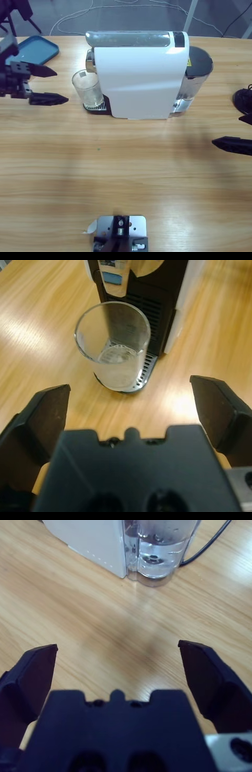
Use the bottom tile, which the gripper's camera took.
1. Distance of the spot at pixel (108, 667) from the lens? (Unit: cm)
25 cm or so.
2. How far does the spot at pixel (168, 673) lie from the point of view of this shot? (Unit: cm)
Estimated at 24 cm.
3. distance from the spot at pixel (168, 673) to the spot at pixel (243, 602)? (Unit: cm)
Estimated: 16 cm.
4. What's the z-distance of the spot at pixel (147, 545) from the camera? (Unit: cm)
About 18 cm from the camera.
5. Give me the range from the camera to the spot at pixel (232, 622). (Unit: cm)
Approximately 25 cm.
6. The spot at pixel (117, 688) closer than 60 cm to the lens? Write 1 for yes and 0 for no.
1
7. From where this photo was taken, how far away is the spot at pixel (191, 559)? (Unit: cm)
That's 27 cm.
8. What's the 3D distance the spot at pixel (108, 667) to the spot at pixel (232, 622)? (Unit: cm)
Best guess: 20 cm.
